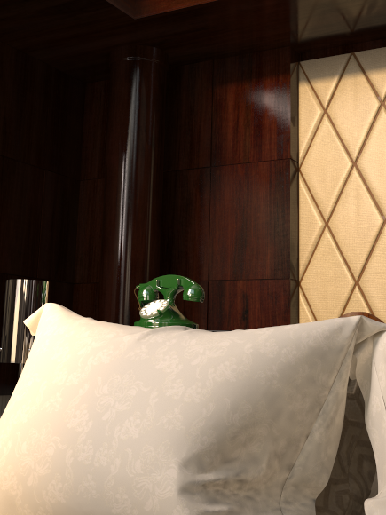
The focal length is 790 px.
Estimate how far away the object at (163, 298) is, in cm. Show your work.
Edges: (137, 298), (204, 298)
Real span ~ 16.0 cm
Span in pixels = 204 - 137 = 67 px
Distance = focal length * real span / span in pixels = 790 * 16.0 / 67 = 188.7 cm
